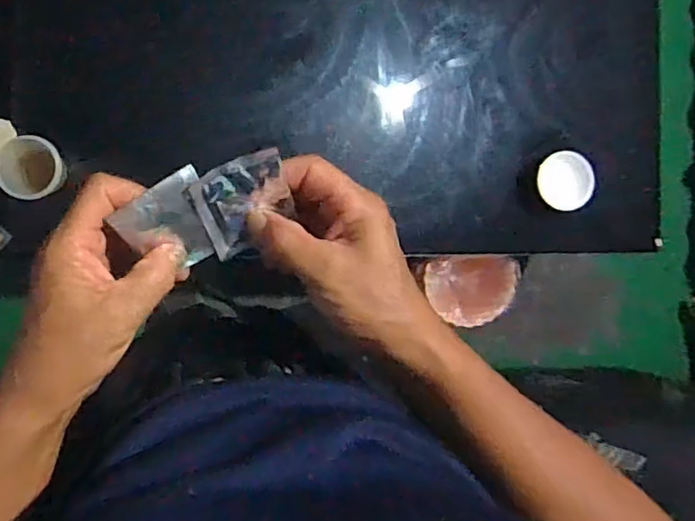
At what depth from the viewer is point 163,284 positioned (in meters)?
0.335

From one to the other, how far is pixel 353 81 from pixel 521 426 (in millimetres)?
815

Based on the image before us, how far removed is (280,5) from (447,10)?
32.4 cm

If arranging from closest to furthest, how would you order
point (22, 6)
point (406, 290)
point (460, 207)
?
point (406, 290) < point (22, 6) < point (460, 207)

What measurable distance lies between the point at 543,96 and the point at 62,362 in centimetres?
112.5

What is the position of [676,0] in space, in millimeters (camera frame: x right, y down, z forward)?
(951, -778, 1851)

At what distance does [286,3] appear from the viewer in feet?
3.357

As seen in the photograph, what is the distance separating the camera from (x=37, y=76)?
91.0 cm

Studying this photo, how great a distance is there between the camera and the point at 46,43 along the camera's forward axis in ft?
2.955

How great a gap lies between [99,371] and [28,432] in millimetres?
51

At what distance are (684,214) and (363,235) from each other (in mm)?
1729

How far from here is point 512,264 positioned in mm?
1260

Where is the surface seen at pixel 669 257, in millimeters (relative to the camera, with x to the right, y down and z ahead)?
(881, -21, 1837)

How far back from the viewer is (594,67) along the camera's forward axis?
4.007ft

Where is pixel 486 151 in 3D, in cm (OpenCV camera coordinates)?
(25.6, -21.3, 116.7)

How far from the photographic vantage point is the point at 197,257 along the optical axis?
1.208 ft

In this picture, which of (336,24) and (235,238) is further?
(336,24)

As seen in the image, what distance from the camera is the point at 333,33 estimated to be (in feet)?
3.453

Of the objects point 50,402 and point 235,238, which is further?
point 235,238

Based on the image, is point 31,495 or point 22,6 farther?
point 22,6

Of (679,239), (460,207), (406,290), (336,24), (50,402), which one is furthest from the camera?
(679,239)

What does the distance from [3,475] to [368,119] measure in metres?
0.910

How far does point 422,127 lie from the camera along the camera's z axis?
3.660 ft
